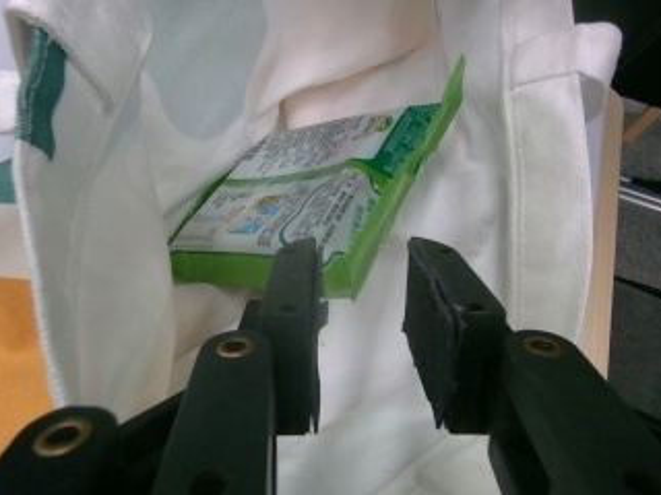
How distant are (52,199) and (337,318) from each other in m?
0.131

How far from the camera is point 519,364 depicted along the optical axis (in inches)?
2.69

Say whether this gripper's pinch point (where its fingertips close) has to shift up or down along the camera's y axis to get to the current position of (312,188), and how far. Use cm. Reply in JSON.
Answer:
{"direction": "up", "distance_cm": 3.3}

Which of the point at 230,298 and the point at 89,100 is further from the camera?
the point at 230,298

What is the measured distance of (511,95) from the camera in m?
0.186

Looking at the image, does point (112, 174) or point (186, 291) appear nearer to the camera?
point (112, 174)

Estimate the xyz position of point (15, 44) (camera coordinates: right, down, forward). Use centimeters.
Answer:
(-7.3, -4.7, 10.2)

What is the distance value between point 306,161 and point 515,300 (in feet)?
0.368

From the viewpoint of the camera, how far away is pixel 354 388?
0.648 feet

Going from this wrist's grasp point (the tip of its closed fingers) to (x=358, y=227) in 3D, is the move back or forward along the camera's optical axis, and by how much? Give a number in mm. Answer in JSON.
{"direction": "forward", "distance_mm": 56}

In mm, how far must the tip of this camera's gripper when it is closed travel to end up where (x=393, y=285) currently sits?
109

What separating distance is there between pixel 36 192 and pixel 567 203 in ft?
0.557

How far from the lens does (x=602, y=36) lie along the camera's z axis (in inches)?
6.87

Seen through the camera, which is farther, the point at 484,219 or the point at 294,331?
the point at 484,219

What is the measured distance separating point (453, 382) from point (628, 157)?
1.501 metres

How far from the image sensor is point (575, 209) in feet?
0.551

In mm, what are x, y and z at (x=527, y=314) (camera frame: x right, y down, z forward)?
(77, 26, 178)

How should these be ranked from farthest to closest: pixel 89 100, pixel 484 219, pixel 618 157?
pixel 618 157 > pixel 484 219 > pixel 89 100

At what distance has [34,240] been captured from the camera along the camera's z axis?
0.092 metres

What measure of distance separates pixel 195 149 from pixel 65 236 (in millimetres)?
150

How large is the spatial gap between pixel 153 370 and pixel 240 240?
0.207 feet

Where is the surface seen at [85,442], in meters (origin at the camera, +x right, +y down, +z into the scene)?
(-0.030, 0.024, 0.055)

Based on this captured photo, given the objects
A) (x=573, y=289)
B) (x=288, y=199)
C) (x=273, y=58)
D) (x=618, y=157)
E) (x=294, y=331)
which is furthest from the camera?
(x=618, y=157)

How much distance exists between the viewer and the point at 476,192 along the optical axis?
24.4cm

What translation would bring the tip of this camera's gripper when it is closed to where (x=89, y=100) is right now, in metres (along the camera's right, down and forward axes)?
(-0.071, -0.047, 0.003)

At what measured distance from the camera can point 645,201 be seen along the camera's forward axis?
1.206 meters

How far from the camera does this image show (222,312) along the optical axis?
0.209 meters
